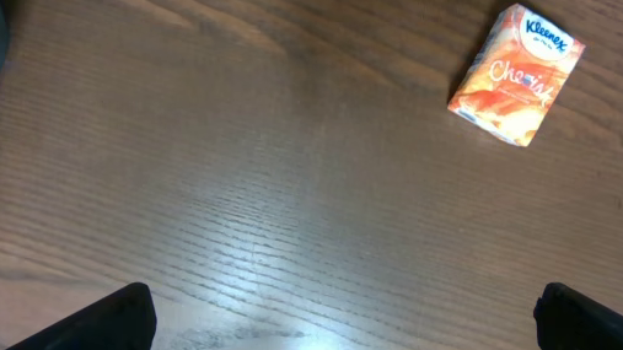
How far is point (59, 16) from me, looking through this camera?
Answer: 25.7 centimetres
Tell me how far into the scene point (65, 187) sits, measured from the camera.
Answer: 26.9 centimetres
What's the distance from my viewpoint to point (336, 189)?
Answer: 27.1 centimetres
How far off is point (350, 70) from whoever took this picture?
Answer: 26.1 centimetres
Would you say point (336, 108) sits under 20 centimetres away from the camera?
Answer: no
